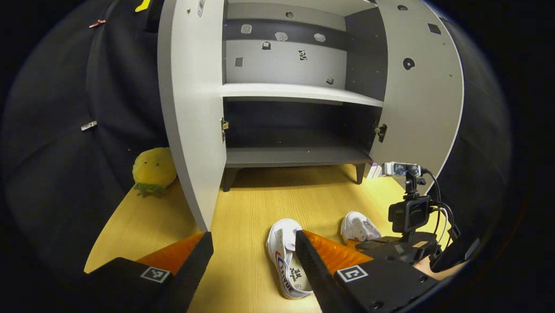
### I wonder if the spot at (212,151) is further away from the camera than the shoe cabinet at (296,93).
no

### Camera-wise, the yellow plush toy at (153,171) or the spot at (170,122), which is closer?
The spot at (170,122) is closest.

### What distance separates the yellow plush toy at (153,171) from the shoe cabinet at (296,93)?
Straight line: 0.482 m.

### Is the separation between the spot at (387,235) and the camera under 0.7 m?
yes

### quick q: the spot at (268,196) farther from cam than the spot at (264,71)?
no

